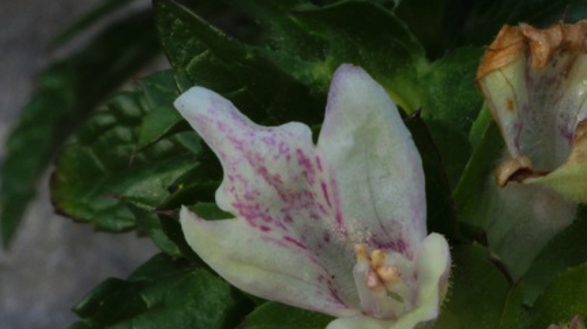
the purple speckled petal @ (274, 211) distance from viewpoint: 6.3 inches
width of the pale flower tube @ (323, 214) in scene: 0.6 inches
